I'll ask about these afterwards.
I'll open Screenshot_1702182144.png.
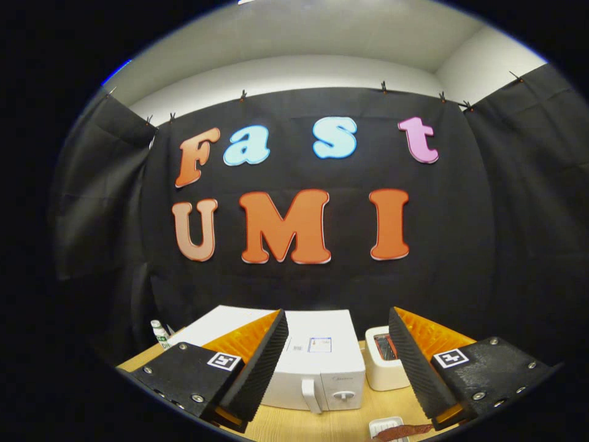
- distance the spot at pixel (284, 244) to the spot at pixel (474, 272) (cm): 81
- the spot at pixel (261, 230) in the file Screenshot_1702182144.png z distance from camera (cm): 76
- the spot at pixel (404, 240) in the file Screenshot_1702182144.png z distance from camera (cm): 65
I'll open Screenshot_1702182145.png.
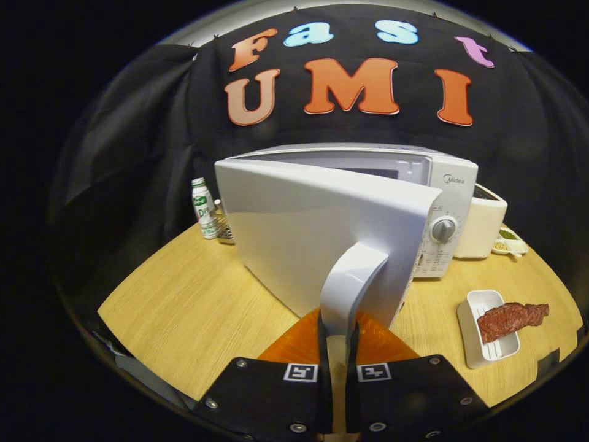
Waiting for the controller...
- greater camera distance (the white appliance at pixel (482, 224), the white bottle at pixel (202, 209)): white bottle
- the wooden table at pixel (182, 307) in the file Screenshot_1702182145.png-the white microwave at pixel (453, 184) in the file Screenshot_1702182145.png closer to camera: white microwave
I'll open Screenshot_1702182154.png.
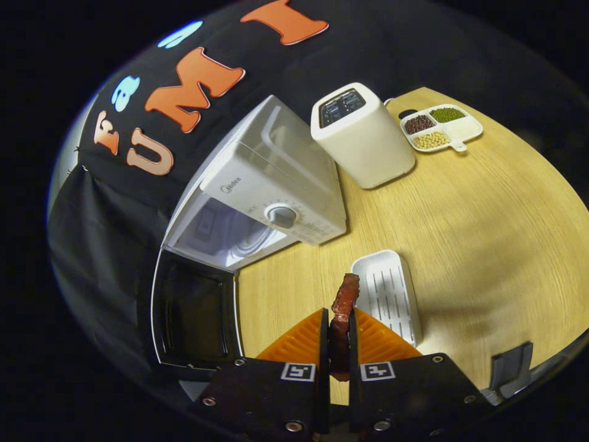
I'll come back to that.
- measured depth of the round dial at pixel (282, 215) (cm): 27
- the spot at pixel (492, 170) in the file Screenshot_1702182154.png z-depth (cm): 19
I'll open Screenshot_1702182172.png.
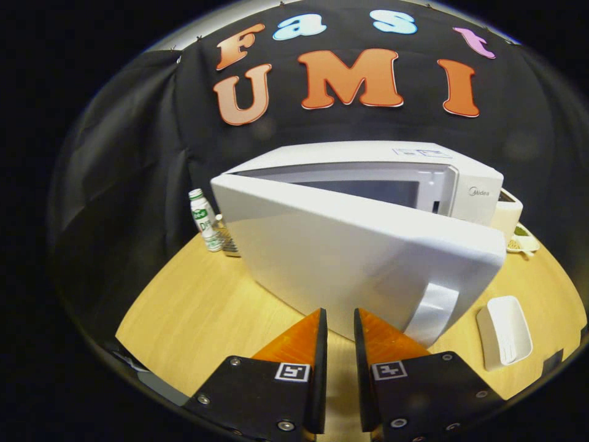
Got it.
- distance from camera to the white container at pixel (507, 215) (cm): 22
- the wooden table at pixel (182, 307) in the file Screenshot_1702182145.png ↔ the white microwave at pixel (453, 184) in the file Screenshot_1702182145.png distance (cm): 53
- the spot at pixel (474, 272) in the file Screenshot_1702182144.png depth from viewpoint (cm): 55
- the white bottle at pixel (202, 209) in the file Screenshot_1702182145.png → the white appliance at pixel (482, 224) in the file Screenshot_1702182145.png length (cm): 71
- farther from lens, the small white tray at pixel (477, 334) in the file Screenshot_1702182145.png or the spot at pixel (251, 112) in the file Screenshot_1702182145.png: spot at pixel (251, 112) in the file Screenshot_1702182145.png
